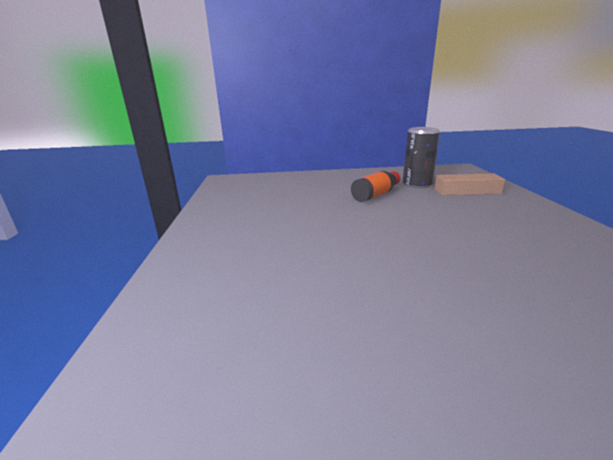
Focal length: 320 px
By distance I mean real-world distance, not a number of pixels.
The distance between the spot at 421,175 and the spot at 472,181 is 10 cm.
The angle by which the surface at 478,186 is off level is 90°.
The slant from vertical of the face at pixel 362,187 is 1°.
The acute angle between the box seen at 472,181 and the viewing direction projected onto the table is 89°.
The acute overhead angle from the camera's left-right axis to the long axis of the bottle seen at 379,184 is 43°.
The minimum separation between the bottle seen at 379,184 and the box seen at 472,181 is 8 cm.
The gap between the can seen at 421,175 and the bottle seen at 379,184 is 3 cm.
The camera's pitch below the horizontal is 25°.
